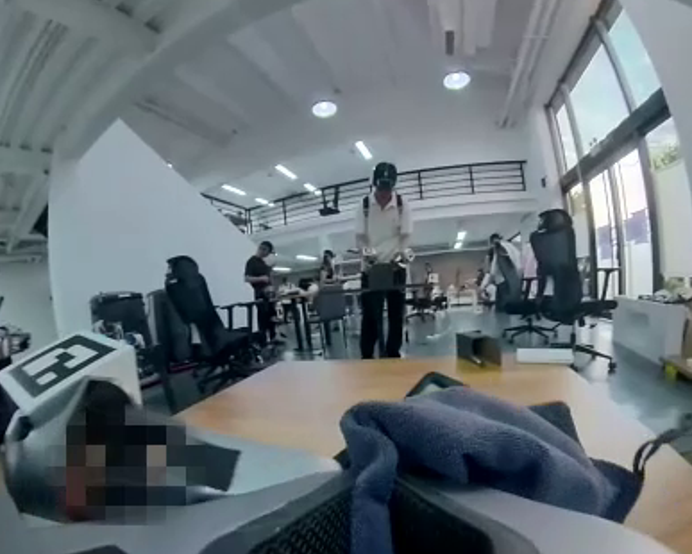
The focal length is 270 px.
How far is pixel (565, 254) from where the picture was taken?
156.1 centimetres
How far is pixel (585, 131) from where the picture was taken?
328.6 centimetres
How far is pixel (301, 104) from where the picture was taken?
579.3 centimetres
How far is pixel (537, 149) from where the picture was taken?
476.4 centimetres
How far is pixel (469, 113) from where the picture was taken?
553.7 centimetres
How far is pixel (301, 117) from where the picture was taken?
602.4 centimetres
